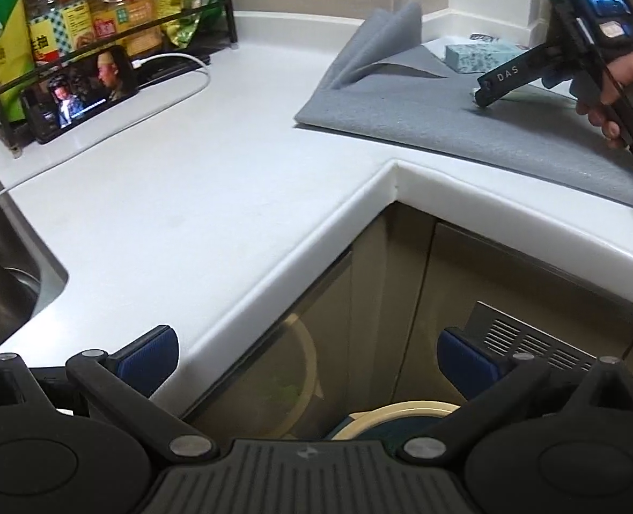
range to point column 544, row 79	295mm
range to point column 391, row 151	330mm
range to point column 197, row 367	206mm
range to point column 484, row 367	106mm
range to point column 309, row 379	389mm
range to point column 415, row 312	453mm
